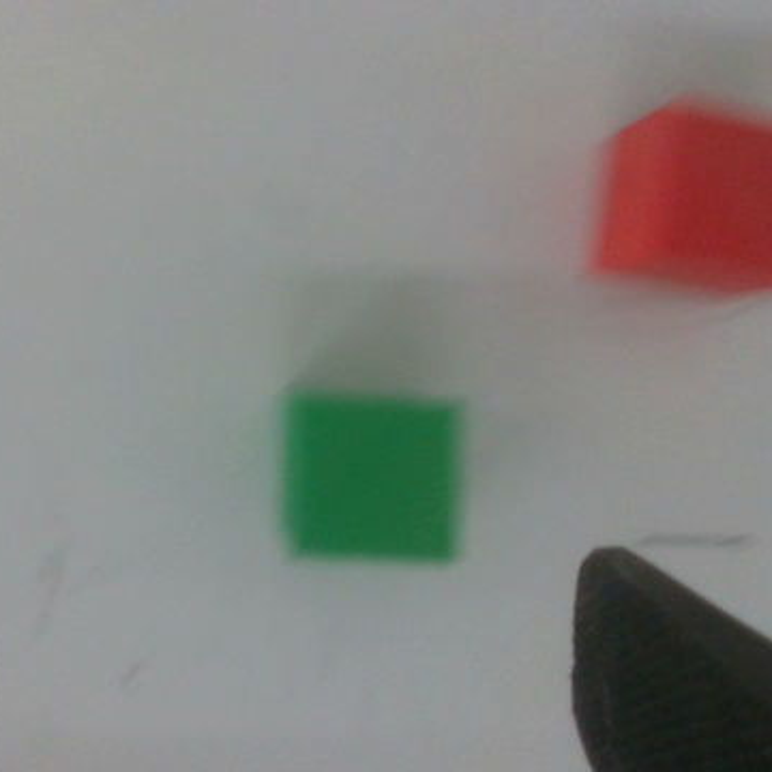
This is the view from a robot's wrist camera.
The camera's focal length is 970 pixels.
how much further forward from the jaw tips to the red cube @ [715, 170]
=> 7.0 inches
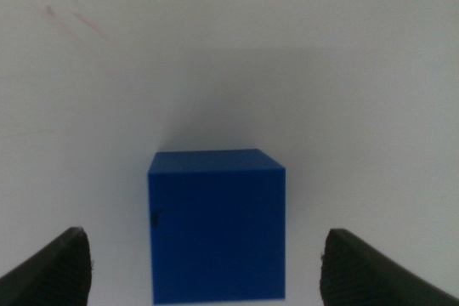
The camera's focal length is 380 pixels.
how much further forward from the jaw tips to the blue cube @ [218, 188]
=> 1.0 inches
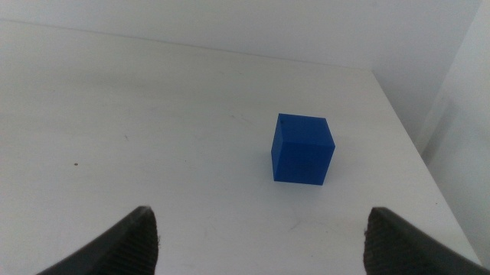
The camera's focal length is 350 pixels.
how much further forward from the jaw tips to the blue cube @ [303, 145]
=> 8.1 inches
